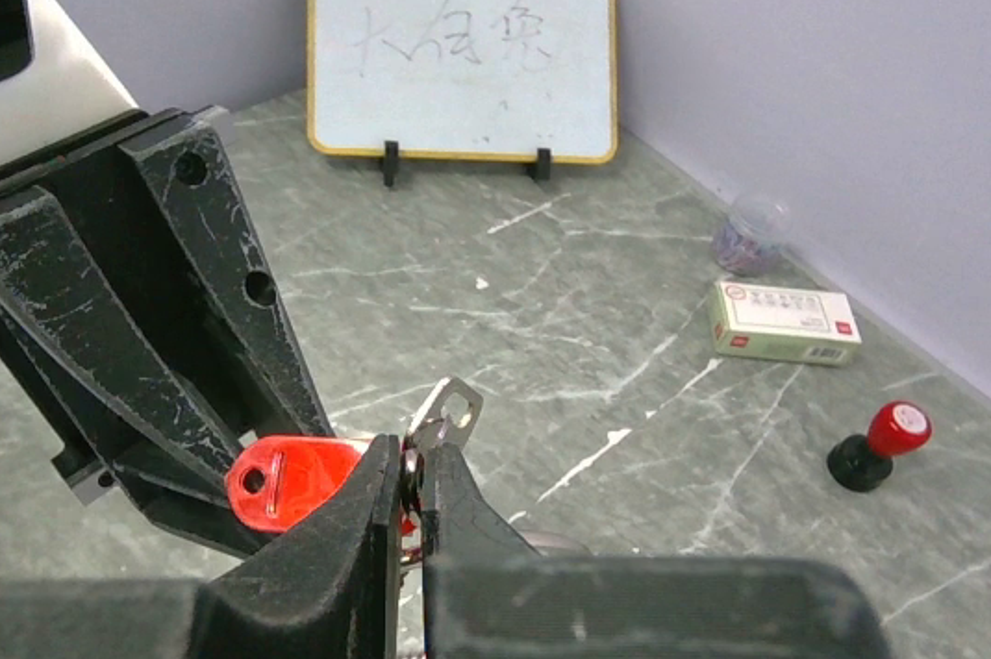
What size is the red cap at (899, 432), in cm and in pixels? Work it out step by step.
Real size ≈ 3.6 cm
Opposite edges: (899, 402), (899, 454)
Size in the image = 454 − 402 = 52 px
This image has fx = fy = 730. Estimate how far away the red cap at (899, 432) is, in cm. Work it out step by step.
Depth = focal length × real size ÷ size in the image = 730 × 3.6 ÷ 52 = 50.5 cm
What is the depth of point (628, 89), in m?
0.788
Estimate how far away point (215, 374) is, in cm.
20.2
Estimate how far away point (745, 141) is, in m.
0.707
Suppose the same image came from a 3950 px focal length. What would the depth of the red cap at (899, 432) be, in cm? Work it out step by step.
Depth = focal length × real size ÷ size in the image = 3950 × 3.6 ÷ 52 = 273.5 cm
